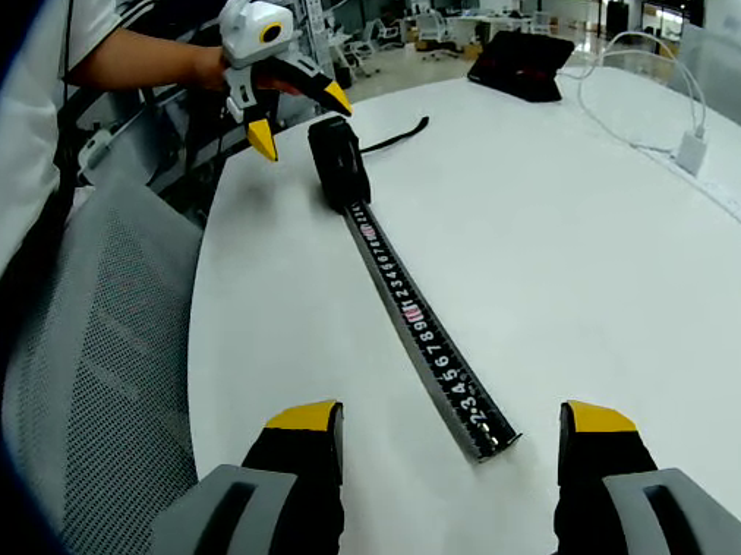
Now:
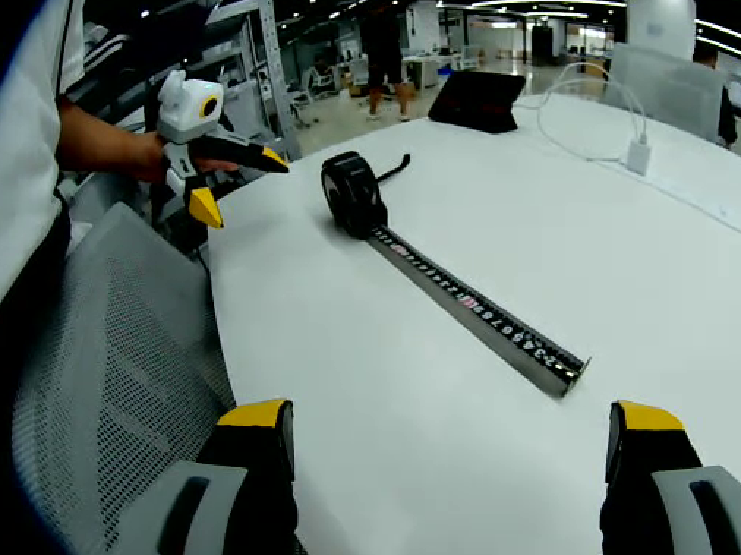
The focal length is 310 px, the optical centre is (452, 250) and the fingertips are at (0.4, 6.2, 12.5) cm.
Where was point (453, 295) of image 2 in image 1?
[399, 301]
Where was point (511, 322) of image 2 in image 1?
[451, 353]
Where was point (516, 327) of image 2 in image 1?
[453, 360]
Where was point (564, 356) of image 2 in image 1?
[495, 417]
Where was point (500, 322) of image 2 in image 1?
[437, 349]
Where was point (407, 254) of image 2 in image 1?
[374, 238]
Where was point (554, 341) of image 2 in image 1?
[488, 394]
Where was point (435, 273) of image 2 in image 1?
[393, 268]
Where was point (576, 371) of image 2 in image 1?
[503, 440]
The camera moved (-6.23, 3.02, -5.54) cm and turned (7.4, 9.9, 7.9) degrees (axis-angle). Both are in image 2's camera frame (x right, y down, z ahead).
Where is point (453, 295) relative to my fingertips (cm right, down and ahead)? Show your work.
In image 1: (399, 301)
Lens distortion: small
Without the rotation = (399, 301) rotated by (-7.4, -9.9, -7.9) degrees = (350, 358)
Disparity in x = 350 - 453 = -103 px
Pixels from centre = 350 - 452 = -102 px
Depth = (focal length * move right - pixels from centre * move ahead) / disparity = (310 * (-6.23) - (-102) * (-5.54)) / (-103) = (-1931.3 - 565.08) / (-103) = -2496.38 / (-103) = 24.2 cm
Right of the camera = (x - centre x) * depth / focal length = (453 - 452) * 24.2 / 310 = 0.1 cm
Down from the camera = (y - centre y) * depth / focal length = (295 - 250) * 24.2 / 310 = 3.5 cm
Offset = (right, down, depth) - fingertips = (0.1, 3.5, 24.2) - (0.4, 6.2, 12.5) = (-0.3, -2.7, 11.7) cm
Between the fingers? no
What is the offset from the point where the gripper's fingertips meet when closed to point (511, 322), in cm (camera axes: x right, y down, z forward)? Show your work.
In image 1: (451, 353)
Lens distortion: small
Without the rotation = (451, 353) rotated by (-7.4, -9.9, -7.9) degrees = (414, 404)
Disparity in x = 414 - 511 = -97 px
Pixels from centre = 414 - 452 = -38 px
Depth = (focal length * move right - pixels from centre * move ahead) / disparity = (310 * (-6.23) - (-38) * (-5.54)) / (-97) = (-1931.3 - 210.52) / (-97) = -2141.82 / (-97) = 22.1 cm
Right of the camera ~ 4.3 cm
Down from the camera ~ 5.3 cm
Offset = (right, down, depth) - fingertips = (4.3, 5.3, 22.1) - (0.4, 6.2, 12.5) = (3.9, -0.9, 9.6) cm
Between the fingers? no
